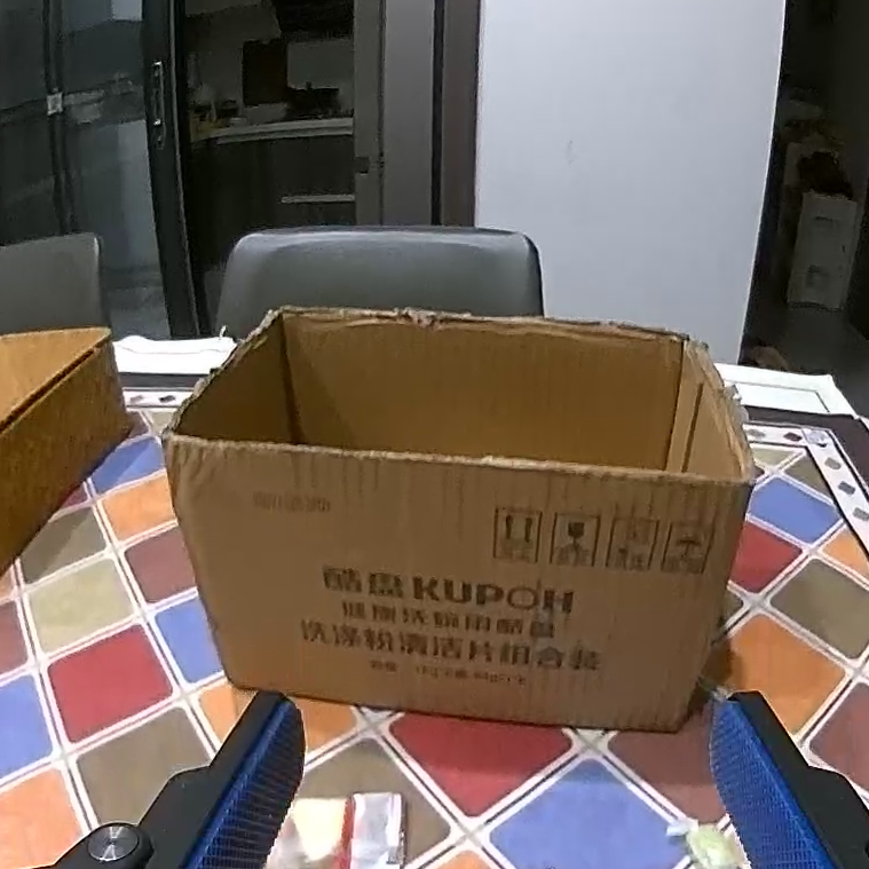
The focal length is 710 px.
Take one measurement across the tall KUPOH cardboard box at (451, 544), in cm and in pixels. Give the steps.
Real span ≈ 20.1 cm
Edges: (438, 711), (471, 318)
Span in the image = √((471 − 438)² + (711 − 318)²) = 394 px
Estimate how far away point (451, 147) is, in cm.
127.7
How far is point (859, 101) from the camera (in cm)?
279.8
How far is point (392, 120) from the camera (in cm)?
142.0
